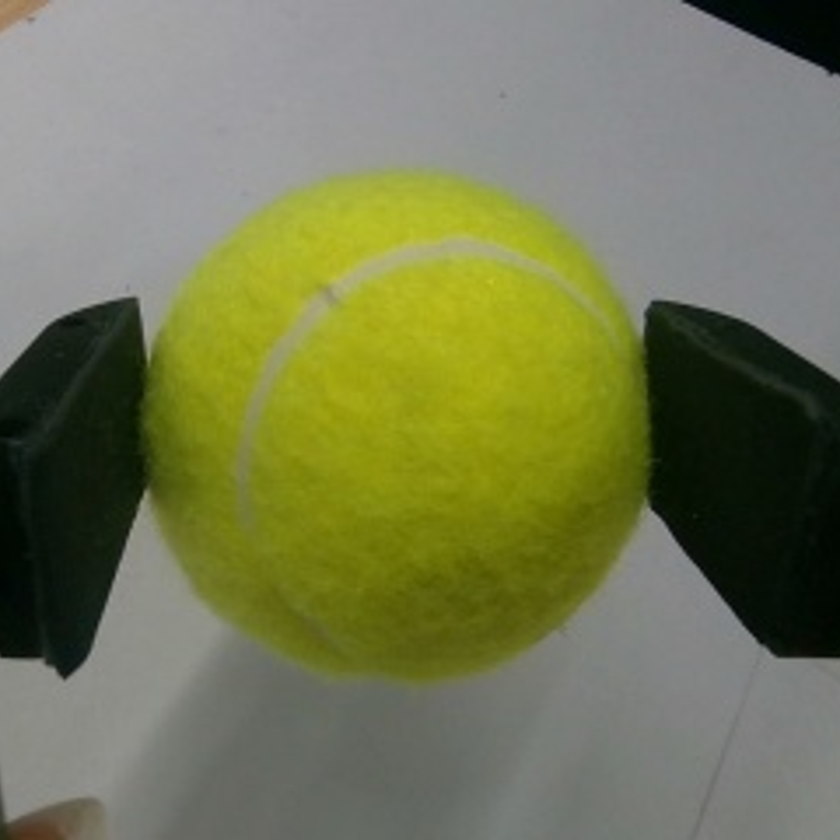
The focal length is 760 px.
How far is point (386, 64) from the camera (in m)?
0.281
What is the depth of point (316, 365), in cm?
6.8
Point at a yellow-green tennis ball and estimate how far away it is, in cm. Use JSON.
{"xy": [397, 411], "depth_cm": 6.7}
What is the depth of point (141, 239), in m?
0.225
